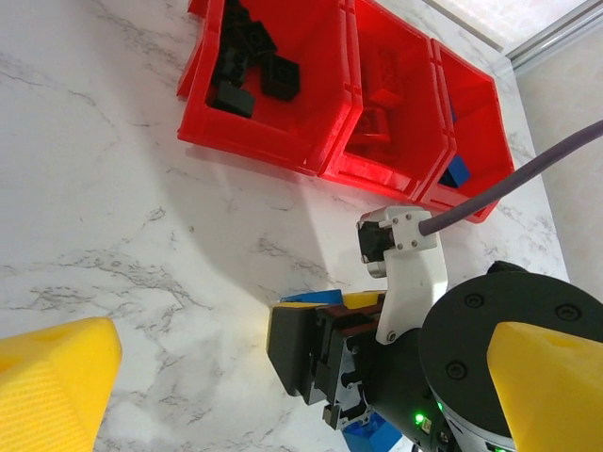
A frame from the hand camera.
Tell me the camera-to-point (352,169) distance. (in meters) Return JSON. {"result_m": 0.333}
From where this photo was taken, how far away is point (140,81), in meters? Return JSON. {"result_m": 0.286}
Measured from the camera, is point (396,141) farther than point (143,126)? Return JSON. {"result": true}
